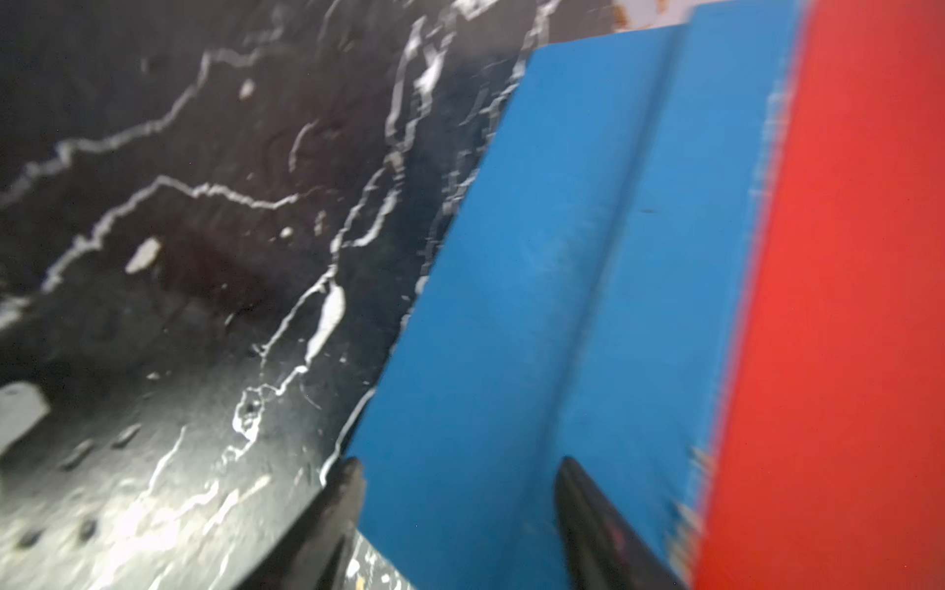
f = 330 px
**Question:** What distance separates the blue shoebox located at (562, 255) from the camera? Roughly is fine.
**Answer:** 13 centimeters

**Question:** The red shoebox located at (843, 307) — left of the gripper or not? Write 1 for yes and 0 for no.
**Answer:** 0

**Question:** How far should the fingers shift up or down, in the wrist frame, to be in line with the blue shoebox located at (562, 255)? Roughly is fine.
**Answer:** up by 4 centimeters

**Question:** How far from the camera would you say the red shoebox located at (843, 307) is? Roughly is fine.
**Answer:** 9 centimeters

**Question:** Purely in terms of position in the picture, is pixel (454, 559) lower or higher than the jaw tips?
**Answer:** lower

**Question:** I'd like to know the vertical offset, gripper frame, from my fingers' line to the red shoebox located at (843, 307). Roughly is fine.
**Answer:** up by 5 centimeters

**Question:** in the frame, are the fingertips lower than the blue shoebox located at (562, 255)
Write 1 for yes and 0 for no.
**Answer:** 1

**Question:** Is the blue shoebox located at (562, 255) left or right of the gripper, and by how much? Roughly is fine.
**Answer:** right by 4 centimeters

